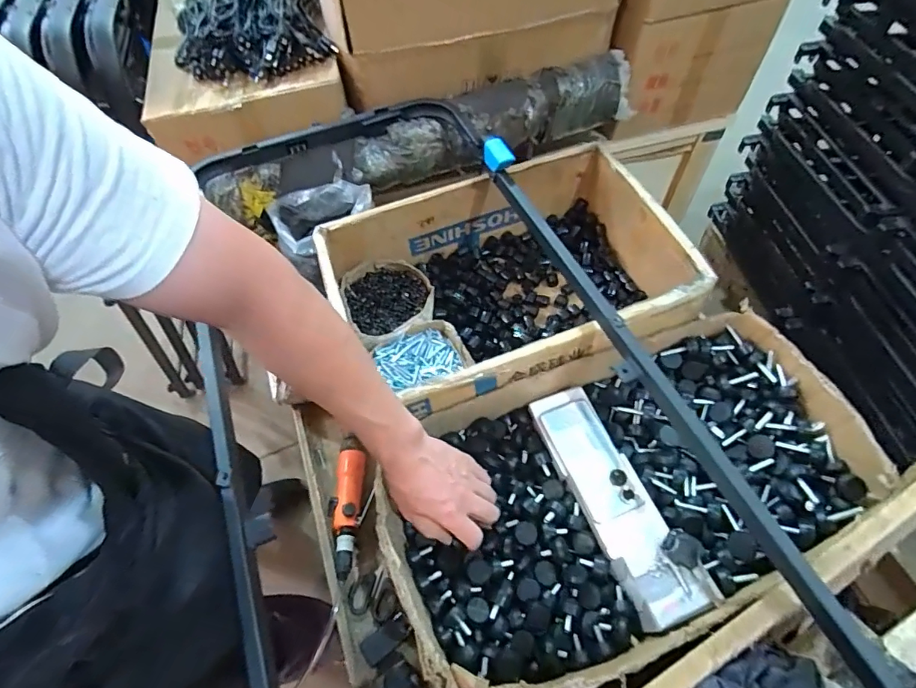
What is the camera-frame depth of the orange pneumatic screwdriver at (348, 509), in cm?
71.2
